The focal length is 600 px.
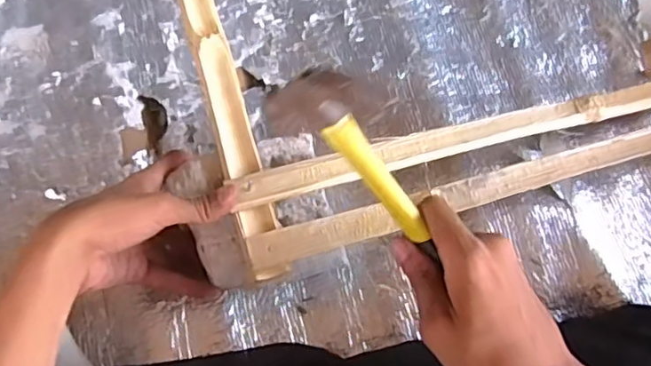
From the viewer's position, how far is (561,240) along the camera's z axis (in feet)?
1.824

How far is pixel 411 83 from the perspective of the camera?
2.005 ft

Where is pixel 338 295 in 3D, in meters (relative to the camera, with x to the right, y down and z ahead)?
(0.013, 0.104, 0.556)

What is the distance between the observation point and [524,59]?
638 mm

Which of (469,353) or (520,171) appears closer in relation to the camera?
(469,353)

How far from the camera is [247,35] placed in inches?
25.45

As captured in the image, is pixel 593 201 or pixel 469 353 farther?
pixel 593 201

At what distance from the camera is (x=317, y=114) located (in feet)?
1.196

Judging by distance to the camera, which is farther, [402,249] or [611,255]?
[611,255]

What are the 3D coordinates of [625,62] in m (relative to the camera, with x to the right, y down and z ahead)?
(0.330, -0.132, 0.635)

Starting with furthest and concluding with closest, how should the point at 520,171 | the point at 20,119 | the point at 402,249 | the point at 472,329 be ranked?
1. the point at 20,119
2. the point at 520,171
3. the point at 402,249
4. the point at 472,329

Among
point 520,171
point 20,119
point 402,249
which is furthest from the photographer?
point 20,119

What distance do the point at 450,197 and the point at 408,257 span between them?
0.127 meters

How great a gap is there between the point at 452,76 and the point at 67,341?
43.1 centimetres

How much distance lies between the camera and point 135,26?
64.2 cm

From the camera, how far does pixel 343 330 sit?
0.545m

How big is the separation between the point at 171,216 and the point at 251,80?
23.0cm

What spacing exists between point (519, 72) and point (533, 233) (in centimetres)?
18.4

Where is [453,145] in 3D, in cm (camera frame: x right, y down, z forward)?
(11.4, -3.4, 52.8)

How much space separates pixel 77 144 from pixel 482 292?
1.381ft

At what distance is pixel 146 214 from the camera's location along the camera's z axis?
446mm

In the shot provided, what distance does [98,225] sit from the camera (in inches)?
16.71

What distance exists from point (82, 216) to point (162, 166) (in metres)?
0.106
